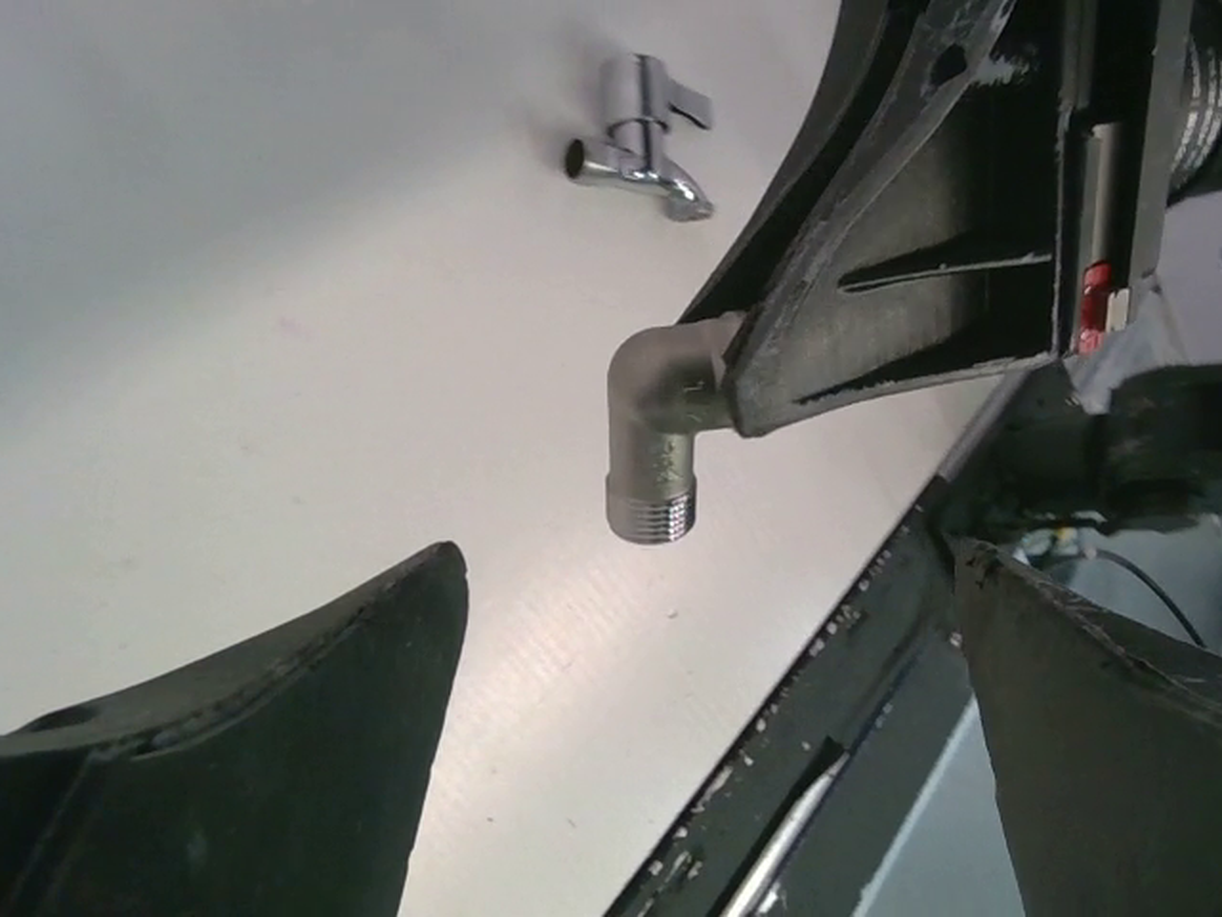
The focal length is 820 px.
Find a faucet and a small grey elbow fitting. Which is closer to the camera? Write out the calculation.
Faucet: at (621, 161), depth ~ 35.1 cm
Small grey elbow fitting: at (665, 400), depth ~ 16.0 cm
Depths: 16.0 < 35.1
Closer to the camera: small grey elbow fitting
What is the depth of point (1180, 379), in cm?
44.5
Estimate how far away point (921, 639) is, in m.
0.48
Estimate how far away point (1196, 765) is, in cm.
7.3
